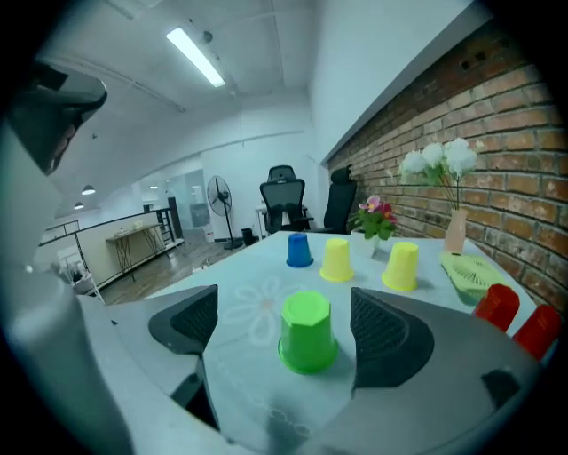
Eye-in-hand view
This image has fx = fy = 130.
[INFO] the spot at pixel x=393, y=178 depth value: 0.688 m
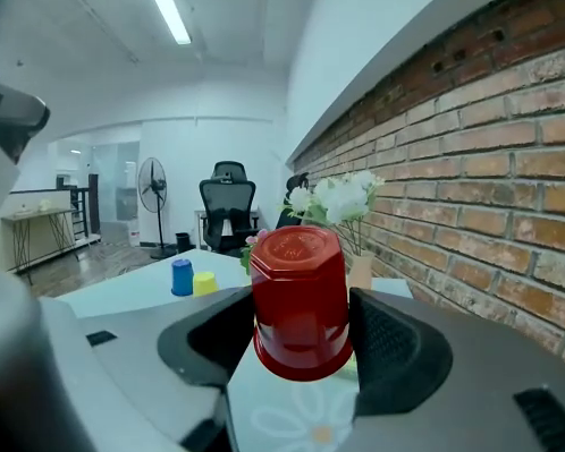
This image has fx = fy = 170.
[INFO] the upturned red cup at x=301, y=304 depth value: 0.076 m
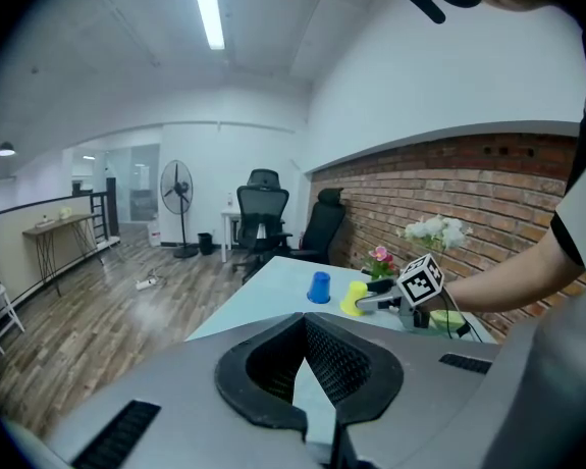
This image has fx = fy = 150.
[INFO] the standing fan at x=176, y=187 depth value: 1.978 m
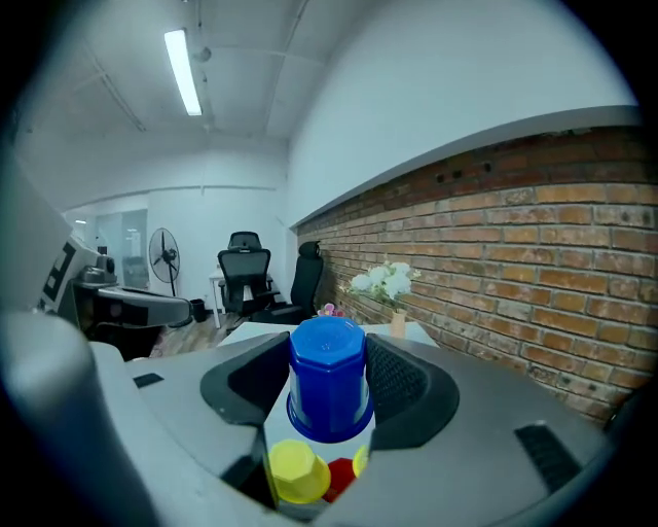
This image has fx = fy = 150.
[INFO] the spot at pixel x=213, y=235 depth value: 2.173 m
